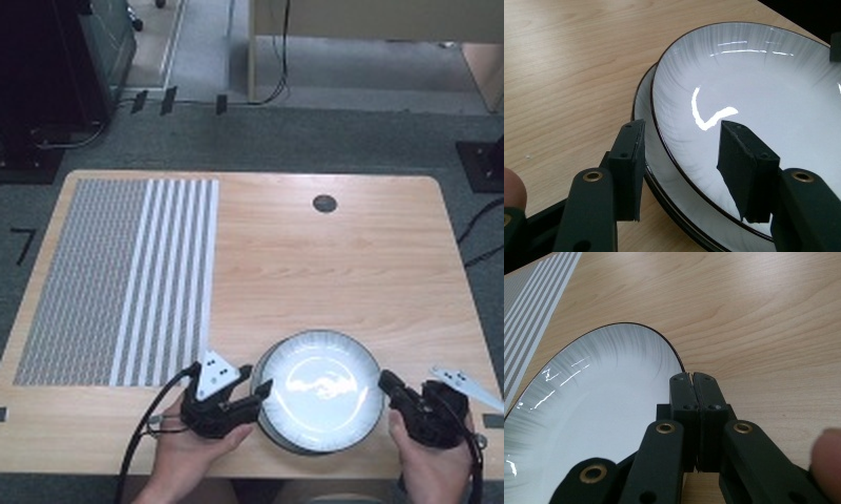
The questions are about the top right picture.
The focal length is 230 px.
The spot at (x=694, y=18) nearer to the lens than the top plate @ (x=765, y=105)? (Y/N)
N
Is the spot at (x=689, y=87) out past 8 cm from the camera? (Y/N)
Y
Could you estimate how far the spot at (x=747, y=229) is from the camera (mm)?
88 mm
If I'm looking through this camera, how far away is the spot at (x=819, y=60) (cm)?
20.4 cm
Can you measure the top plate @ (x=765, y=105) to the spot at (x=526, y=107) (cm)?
19.9 cm
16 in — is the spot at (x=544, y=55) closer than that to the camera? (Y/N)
Y
